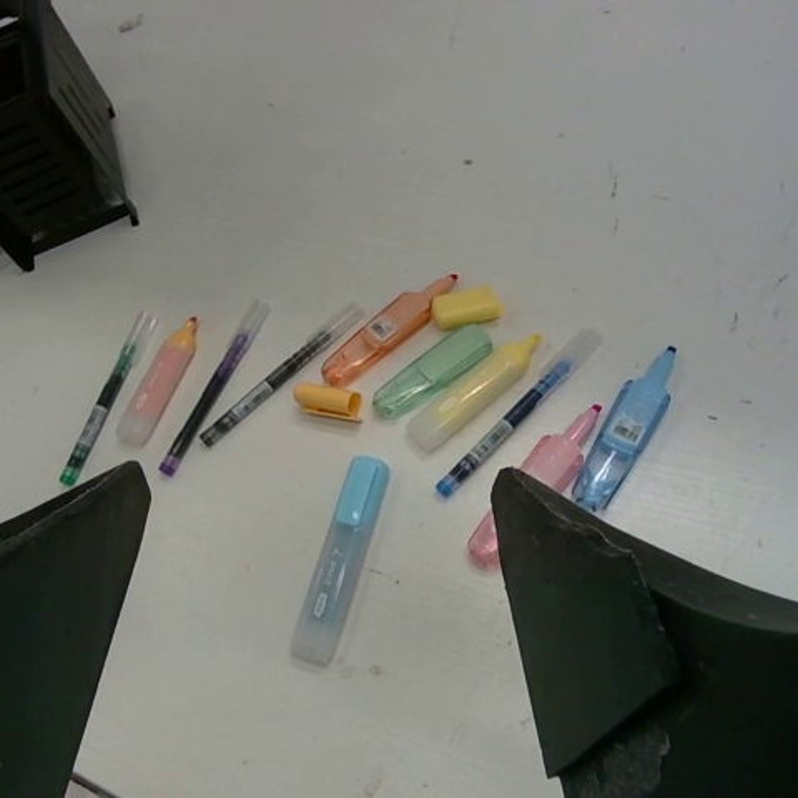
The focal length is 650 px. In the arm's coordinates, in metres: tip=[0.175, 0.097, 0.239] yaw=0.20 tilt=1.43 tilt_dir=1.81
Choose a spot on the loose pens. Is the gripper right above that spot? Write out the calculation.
Loose pens: at (278, 374)
Going straight down, the gripper lands at: (434, 659)
Gap right in the picture ≈ -0.093 m
Gap up in the picture ≈ 0.183 m
Picture right, in the arm's axes = (cos(yaw), sin(yaw)) = (cos(0.20), sin(0.20)) = (0.980, 0.199)
Picture up, in the arm's axes = (-sin(yaw), cos(yaw)) = (-0.199, 0.980)
Move = gap right × picture right + gap up × picture up = -0.093 × (0.980, 0.199) + 0.183 × (-0.199, 0.980) = (-0.128, 0.161) m
Target = tip + move = (0.175, 0.097) + (-0.128, 0.161) = (0.047, 0.258) m
Distance to move = √((-0.128)² + 0.161²) = 0.206 m
Lined up (within 0.02 m)? 0.206 ≥ 0.02, so no
